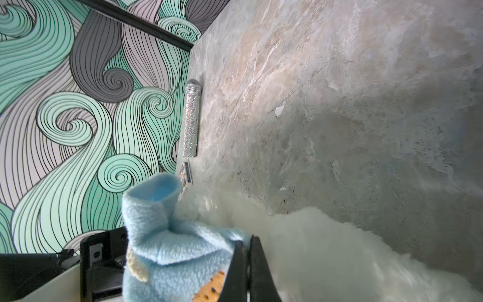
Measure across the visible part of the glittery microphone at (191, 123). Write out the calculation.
Physical size ~ 22.6 cm
Endpoints: (190, 157), (193, 79)
Size in the image = sqrt((193 - 190)**2 + (157 - 79)**2) = 78 px
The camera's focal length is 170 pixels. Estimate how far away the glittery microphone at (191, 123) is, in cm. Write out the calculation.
Distance = focal length * physical size / size in the image = 170 * 22.6 / 78 = 49.3 cm
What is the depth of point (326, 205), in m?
0.191
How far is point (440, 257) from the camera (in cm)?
12.2
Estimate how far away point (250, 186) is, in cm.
30.3
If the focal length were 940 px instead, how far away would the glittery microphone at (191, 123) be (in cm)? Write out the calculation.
Distance = focal length * physical size / size in the image = 940 * 22.6 / 78 = 272.4 cm
